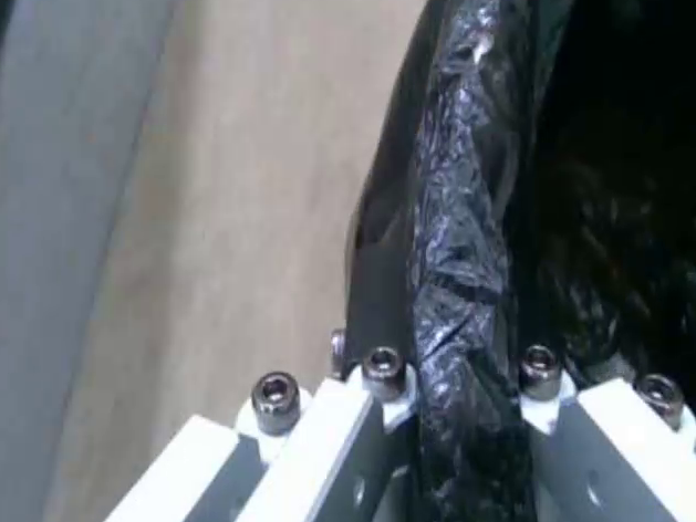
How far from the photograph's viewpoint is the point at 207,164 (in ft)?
1.86

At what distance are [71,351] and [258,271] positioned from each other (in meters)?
0.18

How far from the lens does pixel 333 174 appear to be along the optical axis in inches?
20.48

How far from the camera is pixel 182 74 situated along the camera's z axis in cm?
61.6

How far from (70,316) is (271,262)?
188 millimetres

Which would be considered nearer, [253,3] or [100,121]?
[100,121]

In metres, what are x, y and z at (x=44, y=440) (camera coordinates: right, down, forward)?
(-0.262, 0.116, 0.490)

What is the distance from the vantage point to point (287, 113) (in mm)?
559

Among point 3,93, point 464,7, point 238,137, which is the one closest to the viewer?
point 464,7

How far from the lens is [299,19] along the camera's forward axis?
0.59 m

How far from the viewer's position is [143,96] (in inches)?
23.77

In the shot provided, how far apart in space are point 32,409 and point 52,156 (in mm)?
162

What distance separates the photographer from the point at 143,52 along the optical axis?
598 millimetres

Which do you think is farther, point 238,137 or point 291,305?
point 238,137

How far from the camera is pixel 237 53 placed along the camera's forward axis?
1.979 ft

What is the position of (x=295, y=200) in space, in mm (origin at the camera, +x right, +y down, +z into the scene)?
(-49, -44, 523)

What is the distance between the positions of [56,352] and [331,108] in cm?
30.2

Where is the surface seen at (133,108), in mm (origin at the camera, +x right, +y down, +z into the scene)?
(-228, -122, 588)

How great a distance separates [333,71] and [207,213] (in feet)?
0.55

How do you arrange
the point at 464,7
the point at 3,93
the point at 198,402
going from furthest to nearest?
the point at 198,402
the point at 3,93
the point at 464,7

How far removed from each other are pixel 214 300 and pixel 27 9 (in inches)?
9.19

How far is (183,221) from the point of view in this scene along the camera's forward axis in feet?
1.81

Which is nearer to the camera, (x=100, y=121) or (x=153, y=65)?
(x=100, y=121)
